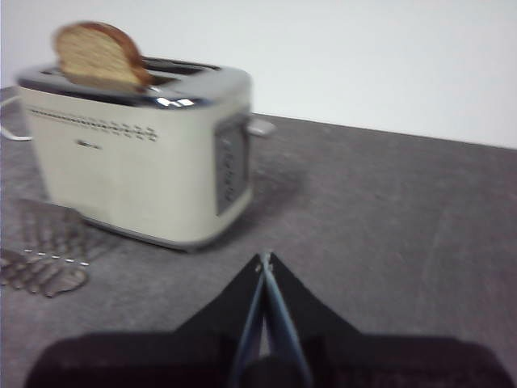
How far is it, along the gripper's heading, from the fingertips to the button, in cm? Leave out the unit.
29.0
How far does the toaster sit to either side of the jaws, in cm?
left 12.3
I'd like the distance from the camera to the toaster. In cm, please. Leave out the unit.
35.2
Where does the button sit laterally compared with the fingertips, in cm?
left 0.5
